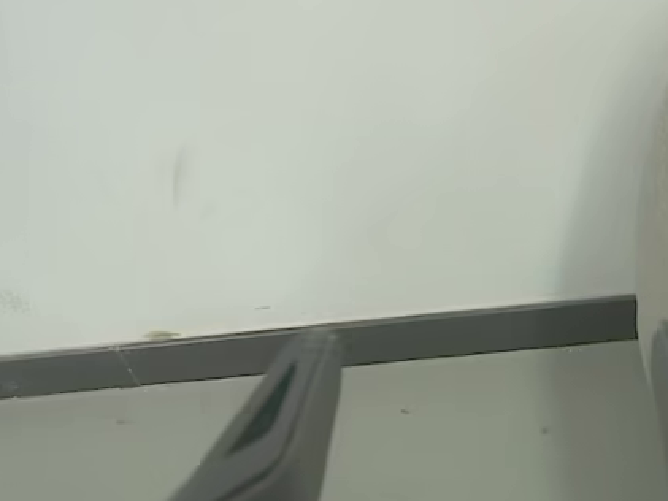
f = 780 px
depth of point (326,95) It's 18.4 inches away.
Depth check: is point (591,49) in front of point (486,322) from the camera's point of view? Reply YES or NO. YES
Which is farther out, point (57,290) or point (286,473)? Point (57,290), I'd say.
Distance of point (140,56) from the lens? Estimated at 18.3 inches.
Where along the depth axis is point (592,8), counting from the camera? The camera is 16.2 inches from point (592,8).
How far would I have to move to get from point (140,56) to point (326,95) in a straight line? About 4.1 inches.
